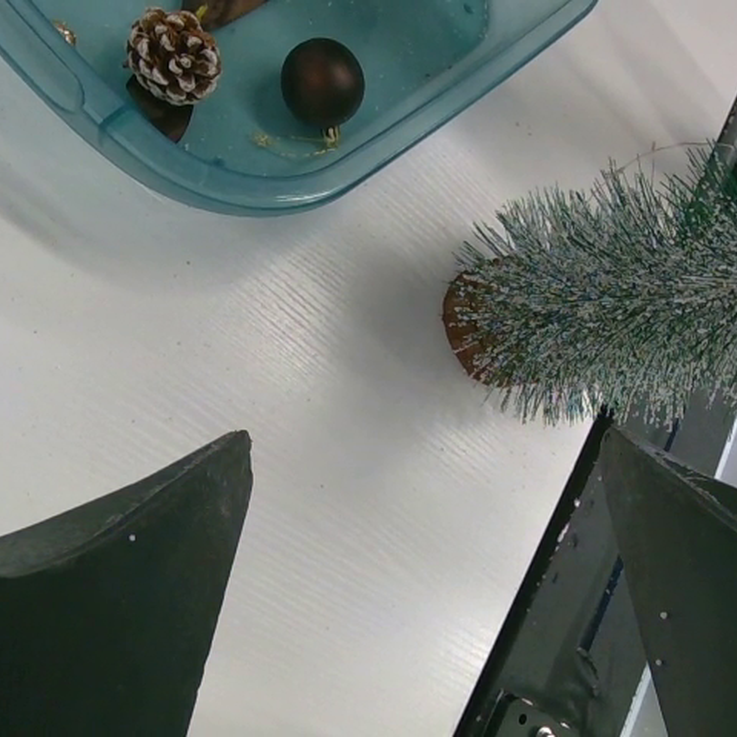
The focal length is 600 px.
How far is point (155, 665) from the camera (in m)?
0.098
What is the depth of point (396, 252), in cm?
38.4
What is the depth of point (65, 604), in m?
0.074
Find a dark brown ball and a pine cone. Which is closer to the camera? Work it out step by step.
Dark brown ball: at (323, 80), depth ~ 32.8 cm
Pine cone: at (172, 57), depth ~ 29.8 cm
Comparison: 29.8 < 32.8
Answer: pine cone
